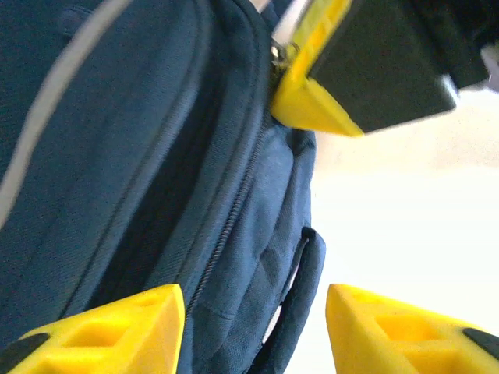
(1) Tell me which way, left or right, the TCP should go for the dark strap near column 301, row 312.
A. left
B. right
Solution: B. right
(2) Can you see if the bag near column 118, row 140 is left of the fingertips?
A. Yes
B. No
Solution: A. Yes
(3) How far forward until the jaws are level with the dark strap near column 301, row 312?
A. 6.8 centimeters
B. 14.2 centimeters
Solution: A. 6.8 centimeters
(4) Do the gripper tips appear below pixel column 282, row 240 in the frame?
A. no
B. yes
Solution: B. yes
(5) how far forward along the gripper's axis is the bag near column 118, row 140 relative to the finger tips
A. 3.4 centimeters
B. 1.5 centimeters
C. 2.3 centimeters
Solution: A. 3.4 centimeters
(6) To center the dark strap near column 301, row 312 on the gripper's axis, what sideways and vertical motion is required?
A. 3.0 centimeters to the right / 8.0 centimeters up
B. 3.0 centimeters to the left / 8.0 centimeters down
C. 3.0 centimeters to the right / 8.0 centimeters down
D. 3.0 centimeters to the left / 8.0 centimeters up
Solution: C. 3.0 centimeters to the right / 8.0 centimeters down
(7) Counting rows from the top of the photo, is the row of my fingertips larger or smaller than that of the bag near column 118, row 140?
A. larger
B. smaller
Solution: A. larger
